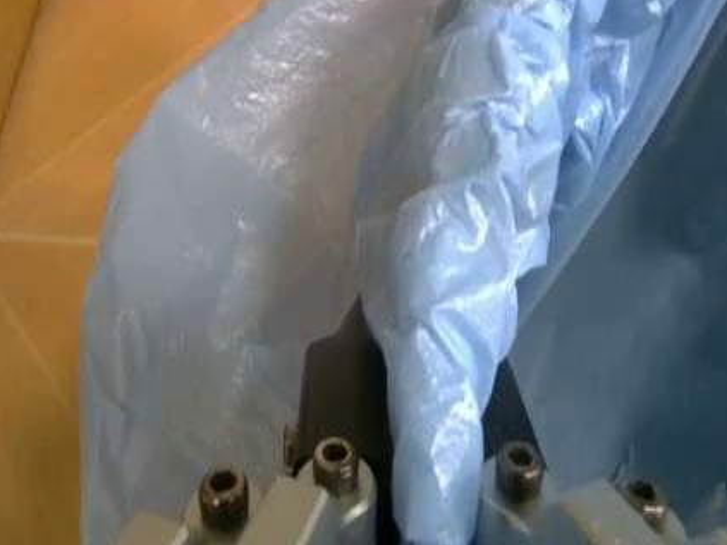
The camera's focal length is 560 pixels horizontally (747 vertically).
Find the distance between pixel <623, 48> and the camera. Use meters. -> 0.142
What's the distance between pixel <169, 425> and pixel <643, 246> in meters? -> 0.187
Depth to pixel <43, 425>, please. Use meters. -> 0.399
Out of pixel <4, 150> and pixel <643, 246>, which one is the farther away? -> pixel <4, 150>
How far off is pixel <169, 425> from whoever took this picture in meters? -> 0.160
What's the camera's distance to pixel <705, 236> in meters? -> 0.222
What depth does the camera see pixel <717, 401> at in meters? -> 0.240
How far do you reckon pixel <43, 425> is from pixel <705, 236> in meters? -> 0.420
